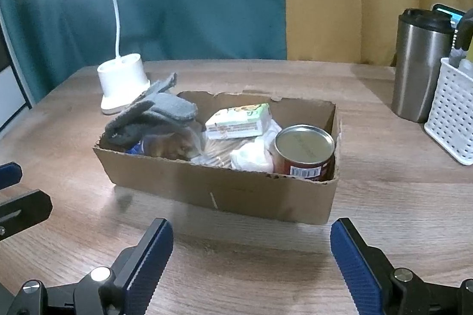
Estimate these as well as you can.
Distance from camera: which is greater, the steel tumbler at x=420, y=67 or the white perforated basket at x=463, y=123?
The steel tumbler, I'd say.
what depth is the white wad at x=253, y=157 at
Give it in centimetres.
25.5 centimetres.
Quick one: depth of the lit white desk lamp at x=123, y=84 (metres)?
Close to 0.450 metres.
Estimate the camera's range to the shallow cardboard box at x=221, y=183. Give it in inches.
9.0 inches or so.
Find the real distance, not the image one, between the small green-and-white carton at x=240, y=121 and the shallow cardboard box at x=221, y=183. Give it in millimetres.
roughly 76 millimetres
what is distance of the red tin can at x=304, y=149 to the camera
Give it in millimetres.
I'd say 232 millimetres.
